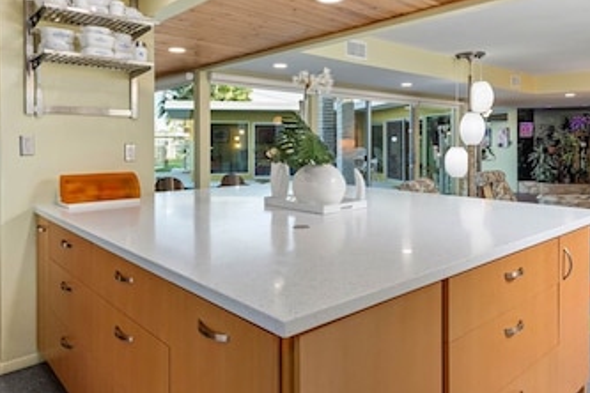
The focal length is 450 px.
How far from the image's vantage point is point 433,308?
4.41 ft

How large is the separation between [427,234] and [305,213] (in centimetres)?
68

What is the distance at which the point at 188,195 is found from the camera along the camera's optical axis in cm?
296

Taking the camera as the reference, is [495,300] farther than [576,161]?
No

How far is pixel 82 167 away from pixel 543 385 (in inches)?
104

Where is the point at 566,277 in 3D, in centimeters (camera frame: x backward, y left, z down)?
(-209, -120, 34)

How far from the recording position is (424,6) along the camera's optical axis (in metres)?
3.09

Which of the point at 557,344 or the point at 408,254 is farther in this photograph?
the point at 557,344

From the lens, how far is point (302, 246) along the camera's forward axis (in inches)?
62.3

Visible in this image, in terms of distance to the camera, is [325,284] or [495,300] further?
[495,300]

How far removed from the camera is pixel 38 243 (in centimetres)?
260

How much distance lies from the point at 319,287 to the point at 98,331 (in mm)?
1144

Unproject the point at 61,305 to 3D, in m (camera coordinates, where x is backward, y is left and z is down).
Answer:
(-2.26, 1.16, 0.52)

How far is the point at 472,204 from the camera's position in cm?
263

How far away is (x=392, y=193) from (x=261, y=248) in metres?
1.75

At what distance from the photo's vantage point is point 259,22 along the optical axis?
135 inches

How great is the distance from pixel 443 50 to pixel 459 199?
3240 mm

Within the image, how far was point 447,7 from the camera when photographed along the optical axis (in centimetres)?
303

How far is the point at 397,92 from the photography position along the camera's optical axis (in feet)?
24.9

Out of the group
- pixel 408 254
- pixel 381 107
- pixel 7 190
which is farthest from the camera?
pixel 381 107

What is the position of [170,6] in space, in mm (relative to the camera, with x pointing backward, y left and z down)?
(-2569, 745, -1149)

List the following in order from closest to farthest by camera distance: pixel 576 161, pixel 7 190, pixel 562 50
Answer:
pixel 7 190 < pixel 562 50 < pixel 576 161

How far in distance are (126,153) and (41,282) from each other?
0.91 meters
